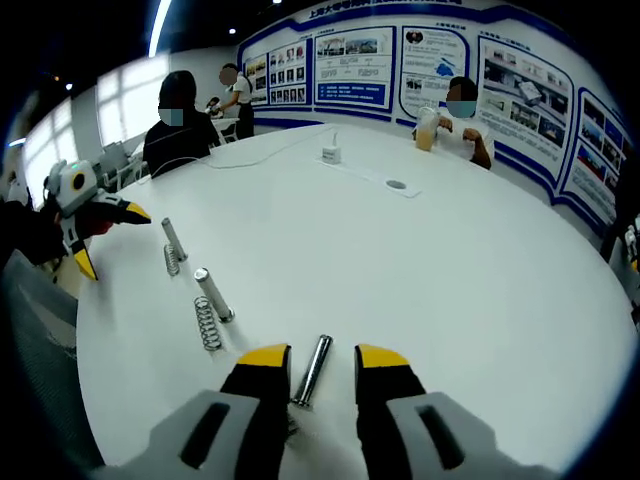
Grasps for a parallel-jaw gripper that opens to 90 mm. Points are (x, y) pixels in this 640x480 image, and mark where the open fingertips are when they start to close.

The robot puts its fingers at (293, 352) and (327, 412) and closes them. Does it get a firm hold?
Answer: No

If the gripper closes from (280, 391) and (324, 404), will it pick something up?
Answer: Yes

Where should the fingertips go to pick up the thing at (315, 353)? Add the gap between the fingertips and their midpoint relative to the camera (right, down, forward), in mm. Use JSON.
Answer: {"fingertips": [[295, 417], [325, 327]], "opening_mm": 77, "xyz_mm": [-9, 90, 135]}

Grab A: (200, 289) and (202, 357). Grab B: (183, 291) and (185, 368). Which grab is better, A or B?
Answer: A

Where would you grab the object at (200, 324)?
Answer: [[198, 365], [203, 284]]

